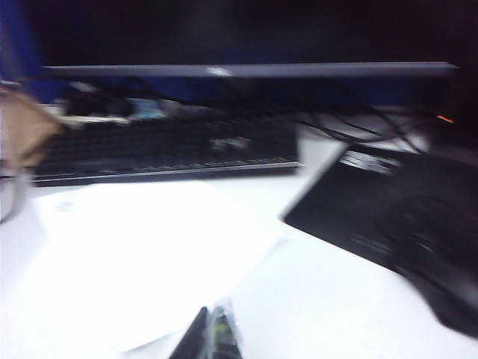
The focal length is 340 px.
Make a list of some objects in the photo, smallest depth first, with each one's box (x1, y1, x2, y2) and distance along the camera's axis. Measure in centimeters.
- black computer mouse: [377, 196, 478, 338], 36.0 cm
- white paper sheet: [22, 181, 276, 351], 41.0 cm
- black mouse pad: [284, 146, 478, 270], 45.3 cm
- computer monitor: [22, 0, 475, 77], 47.1 cm
- black keyboard: [33, 117, 300, 186], 54.1 cm
- brown cardboard object: [0, 89, 63, 169], 57.9 cm
- black cable: [321, 78, 423, 153], 58.3 cm
- black cable: [298, 114, 397, 144], 58.4 cm
- black cable: [302, 123, 343, 141], 61.2 cm
- black cable: [120, 76, 159, 94], 66.8 cm

